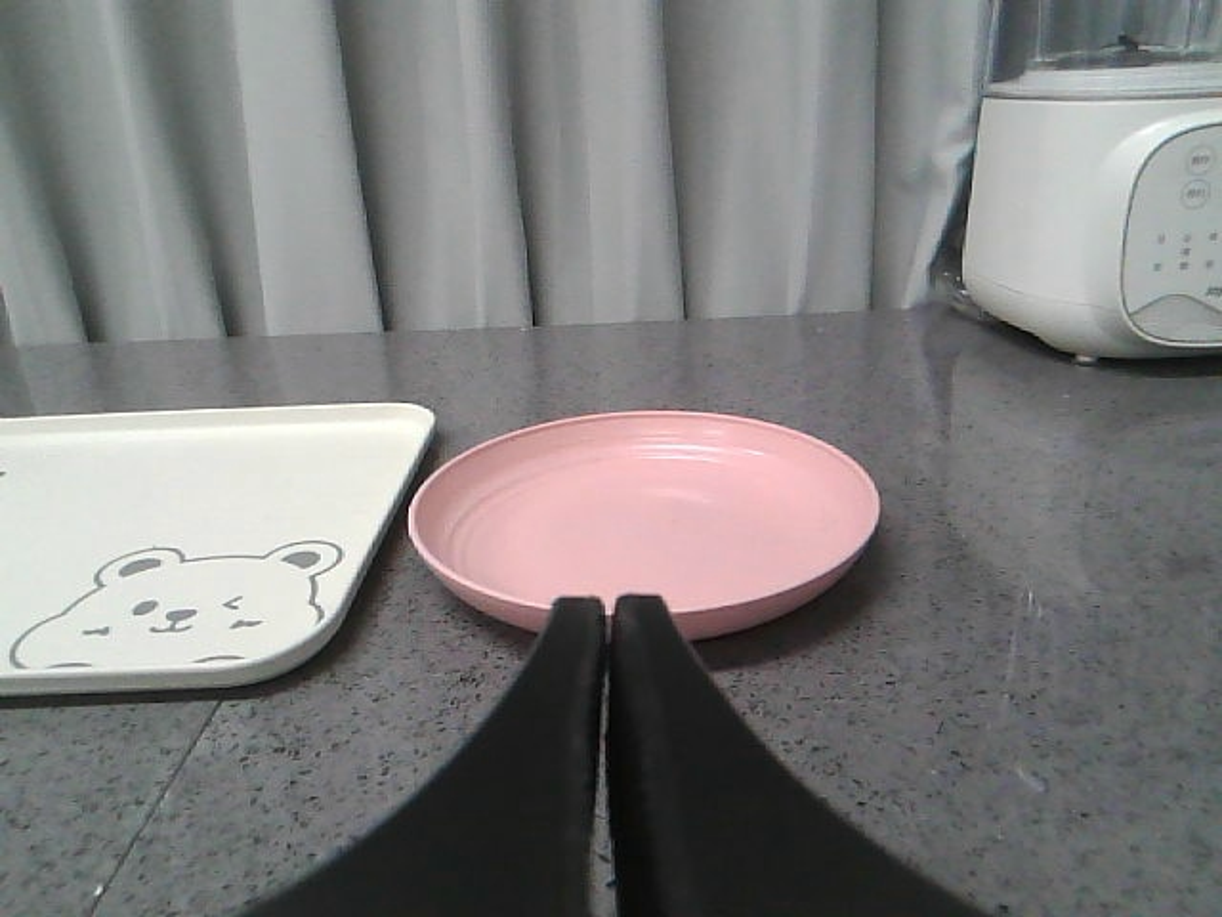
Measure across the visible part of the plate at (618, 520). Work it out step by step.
True size ≈ 18.9 cm
Endpoints: (409, 508), (868, 536)
Apparent size = sqrt((868 - 409)^2 + (536 - 508)^2) = 460 px
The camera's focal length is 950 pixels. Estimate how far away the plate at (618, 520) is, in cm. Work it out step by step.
Distance = focal length * true size / apparent size = 950 * 18.9 / 460 = 39.0 cm
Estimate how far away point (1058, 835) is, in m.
0.261
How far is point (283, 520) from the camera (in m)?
0.451
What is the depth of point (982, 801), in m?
0.273
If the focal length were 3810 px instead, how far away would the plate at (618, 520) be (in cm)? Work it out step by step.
Distance = focal length * true size / apparent size = 3810 * 18.9 / 460 = 156.5 cm
